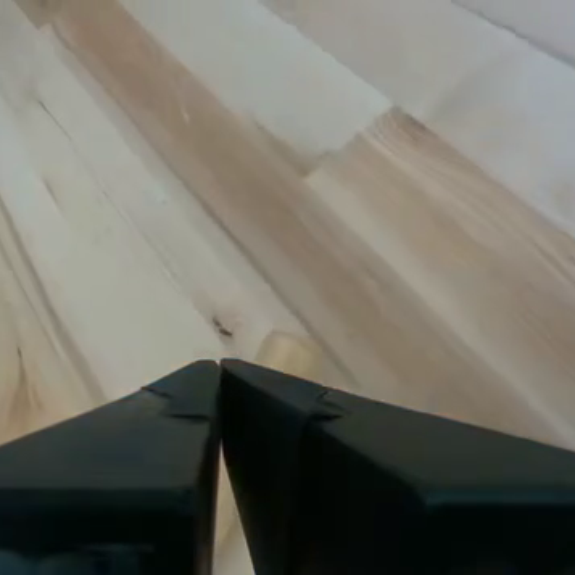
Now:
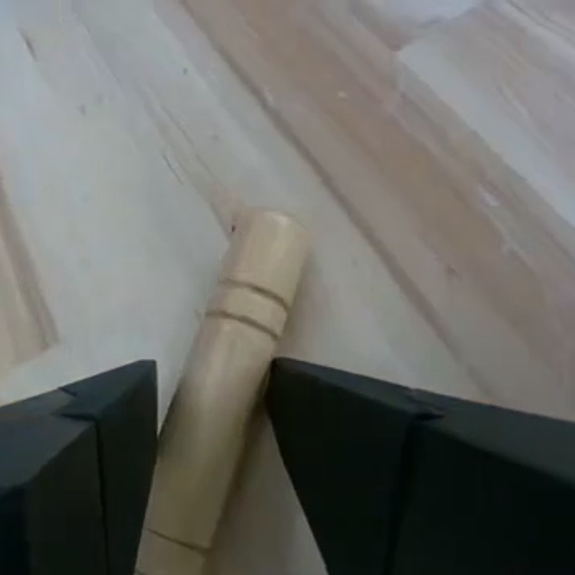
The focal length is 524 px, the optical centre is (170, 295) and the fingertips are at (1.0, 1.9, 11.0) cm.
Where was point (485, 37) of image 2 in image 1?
[361, 165]
